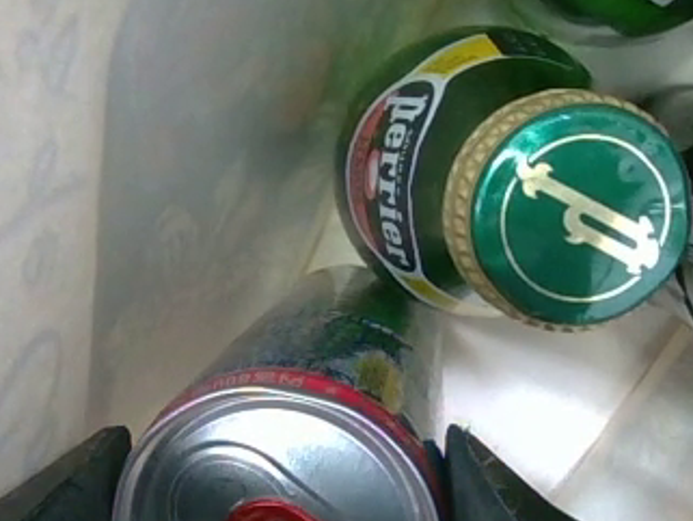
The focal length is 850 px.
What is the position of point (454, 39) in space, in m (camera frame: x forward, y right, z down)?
(0.176, 0.022, -0.044)

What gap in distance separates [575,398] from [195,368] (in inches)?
5.11

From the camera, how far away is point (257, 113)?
0.667ft

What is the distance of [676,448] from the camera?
25.0 centimetres

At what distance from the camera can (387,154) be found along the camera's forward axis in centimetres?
15.8

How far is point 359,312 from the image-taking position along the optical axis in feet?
0.59

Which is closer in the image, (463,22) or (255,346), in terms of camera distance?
(255,346)

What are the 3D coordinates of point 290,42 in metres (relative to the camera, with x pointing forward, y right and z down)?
(0.198, -0.013, -0.049)

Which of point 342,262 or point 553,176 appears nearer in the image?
point 553,176

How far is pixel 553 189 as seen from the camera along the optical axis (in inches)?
3.77

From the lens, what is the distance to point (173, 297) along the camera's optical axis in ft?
0.69

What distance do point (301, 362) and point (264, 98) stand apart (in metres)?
0.09

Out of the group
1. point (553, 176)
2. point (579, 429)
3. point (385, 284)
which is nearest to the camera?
point (553, 176)

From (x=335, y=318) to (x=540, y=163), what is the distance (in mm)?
82

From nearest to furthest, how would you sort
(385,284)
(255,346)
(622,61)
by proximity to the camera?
(255,346), (385,284), (622,61)

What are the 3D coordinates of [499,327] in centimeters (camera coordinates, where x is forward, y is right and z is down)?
(28.5, 5.1, 2.3)

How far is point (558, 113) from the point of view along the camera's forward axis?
97mm

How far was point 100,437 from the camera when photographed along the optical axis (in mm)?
133

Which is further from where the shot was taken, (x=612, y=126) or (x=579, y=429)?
(x=579, y=429)

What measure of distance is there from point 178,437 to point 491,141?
0.208 ft

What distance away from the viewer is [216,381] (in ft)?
0.41

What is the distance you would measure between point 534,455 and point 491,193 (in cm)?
21.2

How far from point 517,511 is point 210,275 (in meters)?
0.14
